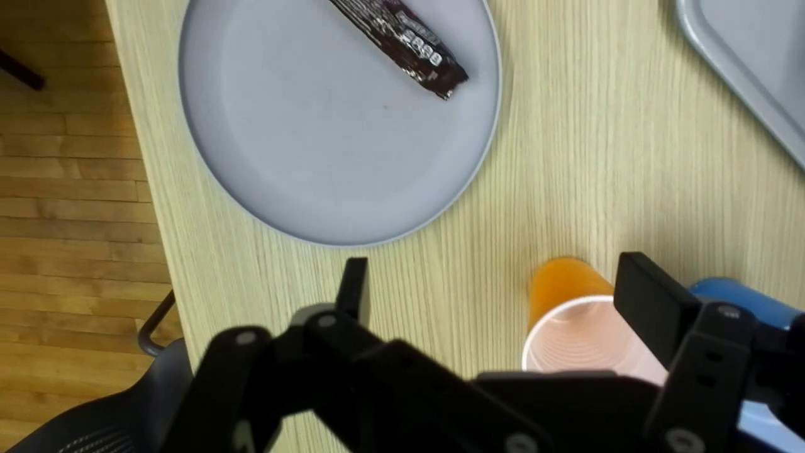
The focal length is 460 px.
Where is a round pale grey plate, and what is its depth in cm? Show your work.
Pixel: (339, 151)
Edge pixels: (188, 123), (495, 123)
Apparent size = 495 - 188 = 307 px
Physical size ~ 25.9 cm
Distance from the camera = focal length * physical size / apparent size = 460 * 25.9 / 307 = 38.8 cm
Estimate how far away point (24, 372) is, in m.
1.623
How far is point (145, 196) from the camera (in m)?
1.395
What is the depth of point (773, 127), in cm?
33.6
